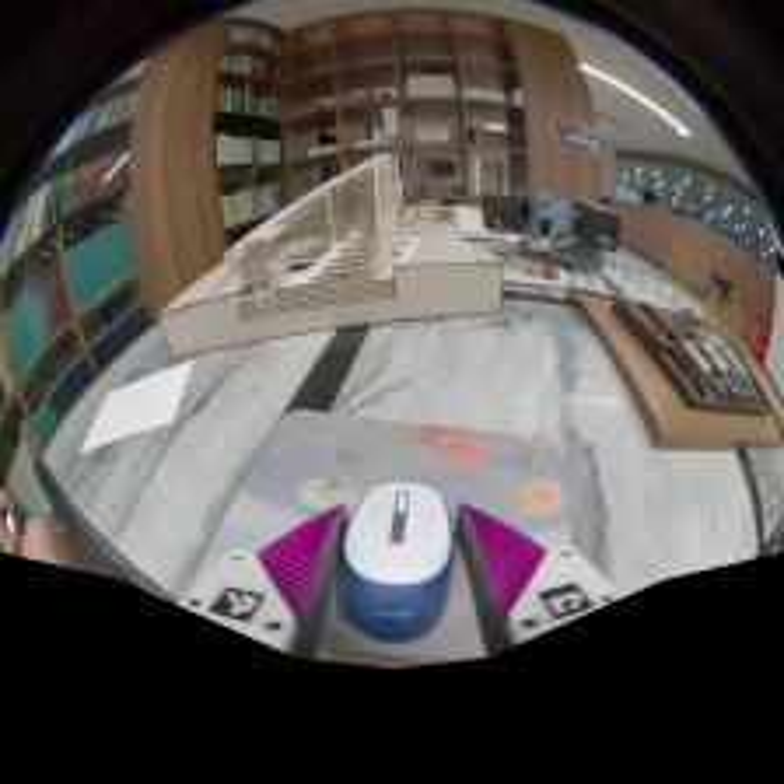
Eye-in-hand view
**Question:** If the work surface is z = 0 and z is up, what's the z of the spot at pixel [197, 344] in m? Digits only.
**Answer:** 0.017

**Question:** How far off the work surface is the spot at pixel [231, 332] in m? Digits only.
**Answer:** 0.023

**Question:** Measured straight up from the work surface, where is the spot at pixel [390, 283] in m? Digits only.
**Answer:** 0.062

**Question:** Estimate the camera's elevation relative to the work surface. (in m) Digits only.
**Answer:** 0.197

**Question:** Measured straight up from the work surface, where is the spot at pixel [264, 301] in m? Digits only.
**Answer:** 0.060

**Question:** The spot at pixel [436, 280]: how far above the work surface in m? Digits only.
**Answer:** 0.062

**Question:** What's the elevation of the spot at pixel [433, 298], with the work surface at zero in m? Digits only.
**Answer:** 0.033

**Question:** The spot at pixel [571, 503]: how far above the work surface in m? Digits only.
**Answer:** 0.000

